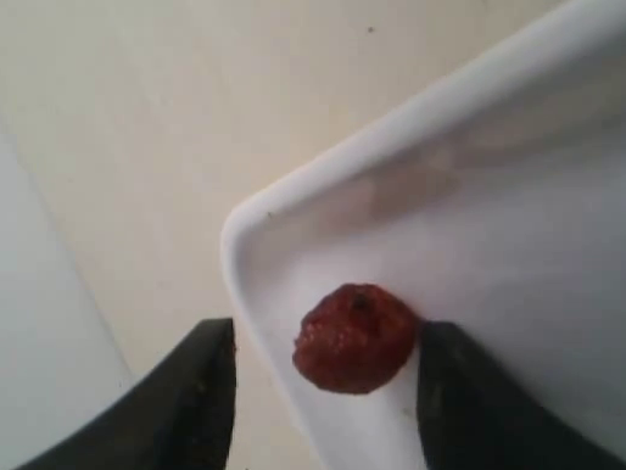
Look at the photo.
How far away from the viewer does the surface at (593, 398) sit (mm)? It's roughly 104 millimetres from the lens.
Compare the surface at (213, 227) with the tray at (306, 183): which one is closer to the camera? The tray at (306, 183) is closer to the camera.
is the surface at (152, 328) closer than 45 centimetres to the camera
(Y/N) Y
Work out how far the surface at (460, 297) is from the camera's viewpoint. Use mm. Maybe 117 millimetres.
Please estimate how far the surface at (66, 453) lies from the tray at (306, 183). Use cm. 6.8 centimetres
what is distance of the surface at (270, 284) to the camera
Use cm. Somewhere near 16.3 centimetres.
